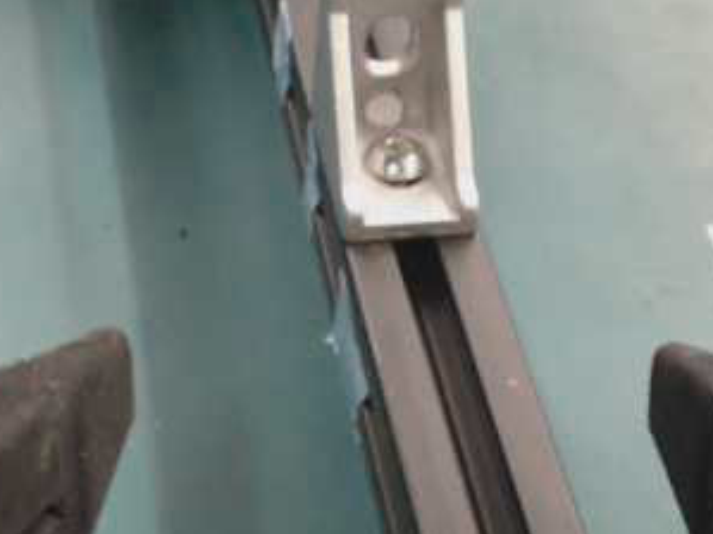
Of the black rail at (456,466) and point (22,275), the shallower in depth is the black rail at (456,466).
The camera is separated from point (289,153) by 0.275 m.
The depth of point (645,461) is 0.232 m.
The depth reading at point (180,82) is 0.287 m.
